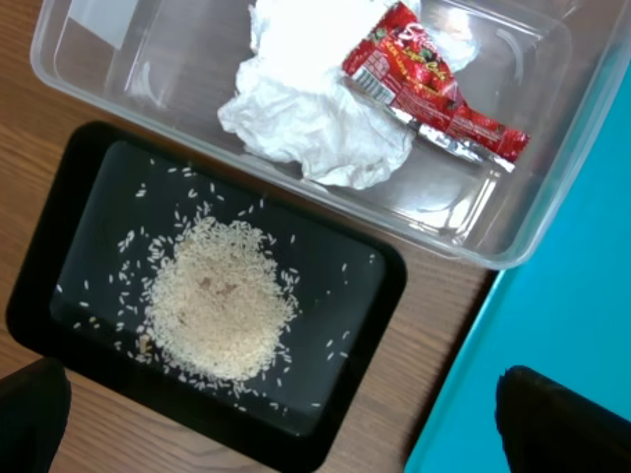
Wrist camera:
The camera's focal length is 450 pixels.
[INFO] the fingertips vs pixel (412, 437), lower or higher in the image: higher
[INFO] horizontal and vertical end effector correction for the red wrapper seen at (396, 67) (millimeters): right by 77 / up by 34
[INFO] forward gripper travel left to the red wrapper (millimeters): 260
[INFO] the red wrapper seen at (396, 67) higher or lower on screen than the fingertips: higher
